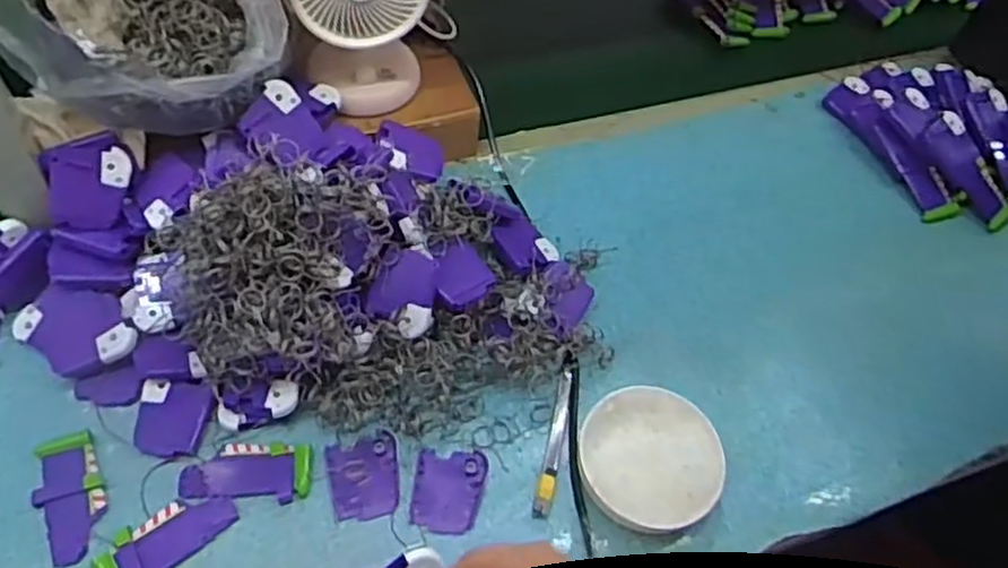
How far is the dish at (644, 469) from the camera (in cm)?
58.6
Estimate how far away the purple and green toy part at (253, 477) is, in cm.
56.7
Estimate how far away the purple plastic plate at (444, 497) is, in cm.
57.7
